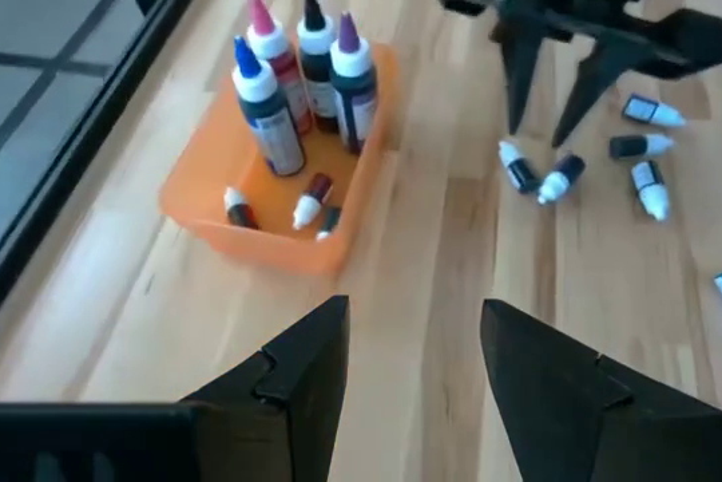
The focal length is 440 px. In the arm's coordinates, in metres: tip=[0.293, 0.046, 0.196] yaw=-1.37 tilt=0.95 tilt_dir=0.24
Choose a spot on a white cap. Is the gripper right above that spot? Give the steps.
White cap: at (314, 39)
Where the gripper would land: (421, 448)
Gap right in the image ≈ -0.064 m
Gap up in the image ≈ 0.249 m
Image right, in the arm's axes = (cos(yaw), sin(yaw)) = (cos(-1.37), sin(-1.37)) = (0.199, -0.980)
Image up, in the arm's axes = (-sin(yaw), cos(yaw)) = (0.980, 0.199)
Move = gap right × image right + gap up × image up = -0.064 × (0.199, -0.980) + 0.249 × (0.980, 0.199) = (0.231, 0.112) m
New position = tip + move = (0.293, 0.046) + (0.231, 0.112) = (0.524, 0.158) m
Length of the move = √(0.231² + 0.112²) = 0.257 m
Lined up (within 0.02 m)? 0.257 ≥ 0.02, so no
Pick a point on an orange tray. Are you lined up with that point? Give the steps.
Orange tray: at (222, 161)
Where the gripper would land: (421, 448)
Gap right in the image ≈ -0.151 m
Gap up in the image ≈ 0.207 m
Image right, in the arm's axes = (cos(yaw), sin(yaw)) = (cos(-1.37), sin(-1.37)) = (0.199, -0.980)
Image up, in the arm's axes = (-sin(yaw), cos(yaw)) = (0.980, 0.199)
Move = gap right × image right + gap up × image up = -0.151 × (0.199, -0.980) + 0.207 × (0.980, 0.199) = (0.173, 0.189) m
New position = tip + move = (0.293, 0.046) + (0.173, 0.189) = (0.466, 0.235) m
Length of the move = √(0.173² + 0.189²) = 0.256 m
Lined up (within 0.02 m)? 0.256 ≥ 0.02, so no
